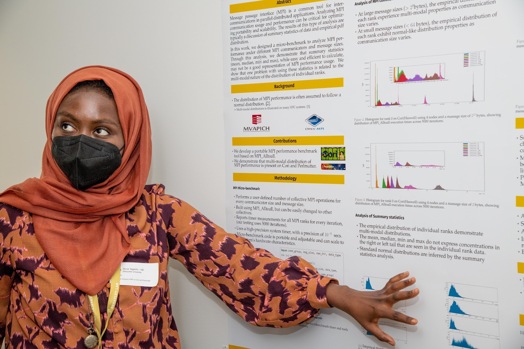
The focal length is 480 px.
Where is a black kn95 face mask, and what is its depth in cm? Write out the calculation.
Position in the image: (85, 159)
Opposite edges: (51, 151), (118, 167)
Span in the image = √((118 − 51)² + (167 − 151)²) = 69 px
Physical span ≈ 12.8 cm
Depth = focal length × physical span ÷ span in the image = 480 × 12.8 ÷ 69 = 89.0 cm
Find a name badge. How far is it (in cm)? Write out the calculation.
Position in the image: (139, 274)
Opposite edges: (120, 273), (157, 275)
Span in the image = √((157 − 120)² + (275 − 273)²) = 37 px
Physical span ≈ 7.1 cm
Depth = focal length × physical span ÷ span in the image = 480 × 7.1 ÷ 37 = 92.1 cm
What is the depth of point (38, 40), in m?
1.308
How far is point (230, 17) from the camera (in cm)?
105.2
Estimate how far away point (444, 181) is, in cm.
88.6
